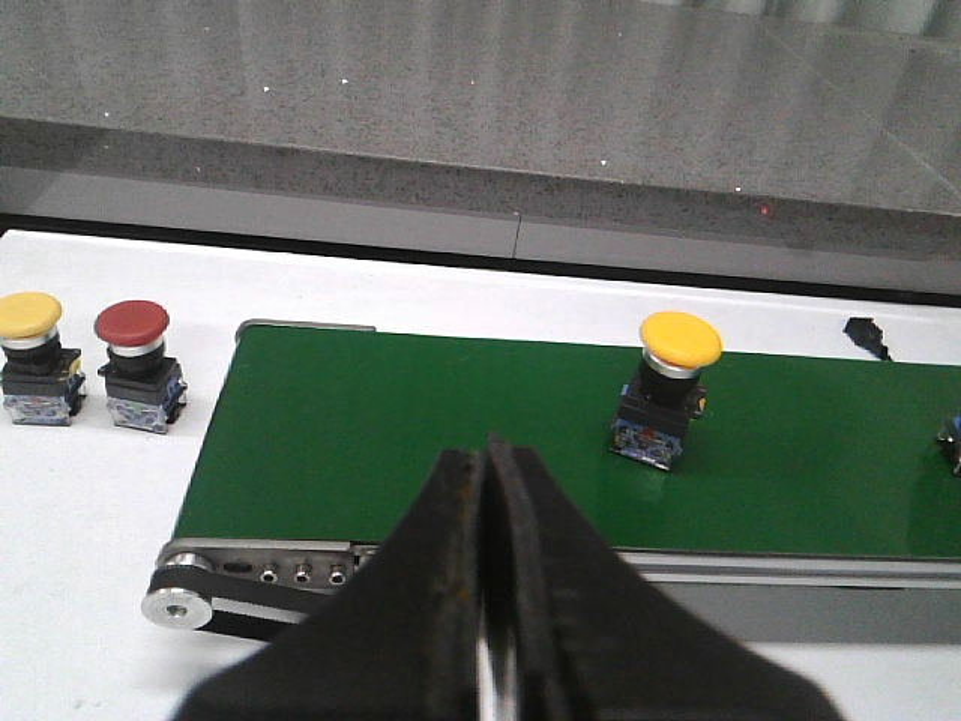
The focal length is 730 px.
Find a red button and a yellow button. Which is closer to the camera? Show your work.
Red button: pixel (131, 323), depth ≈ 41.1 cm
Yellow button: pixel (685, 341), depth ≈ 34.8 cm
Compare the depths: 34.8 < 41.1
Closer: yellow button
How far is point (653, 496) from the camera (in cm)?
36.0
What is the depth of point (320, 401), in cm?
38.8
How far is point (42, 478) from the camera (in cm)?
41.1
